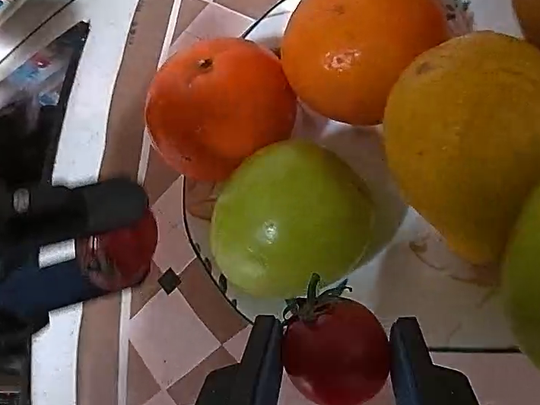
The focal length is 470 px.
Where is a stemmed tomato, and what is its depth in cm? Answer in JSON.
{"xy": [334, 352], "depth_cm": 11.3}
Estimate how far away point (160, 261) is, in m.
0.251
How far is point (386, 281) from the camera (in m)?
0.174
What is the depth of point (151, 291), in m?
0.250
